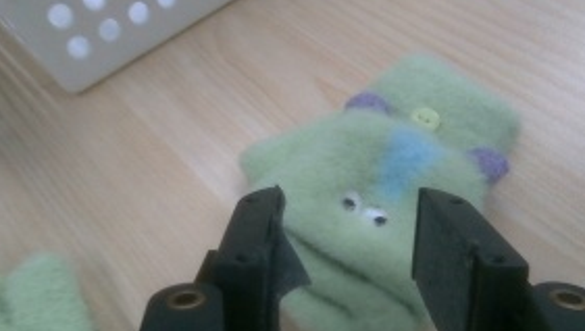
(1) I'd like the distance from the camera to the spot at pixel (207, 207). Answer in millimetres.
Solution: 174 mm from the camera.
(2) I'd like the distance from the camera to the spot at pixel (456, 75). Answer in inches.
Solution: About 7.7 in.
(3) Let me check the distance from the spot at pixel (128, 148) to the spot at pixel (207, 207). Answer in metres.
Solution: About 0.047 m.
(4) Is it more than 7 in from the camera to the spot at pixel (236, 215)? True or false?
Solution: false
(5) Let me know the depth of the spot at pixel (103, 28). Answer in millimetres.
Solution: Looks like 200 mm.
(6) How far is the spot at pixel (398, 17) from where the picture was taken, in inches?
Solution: 9.1 in, roughly.
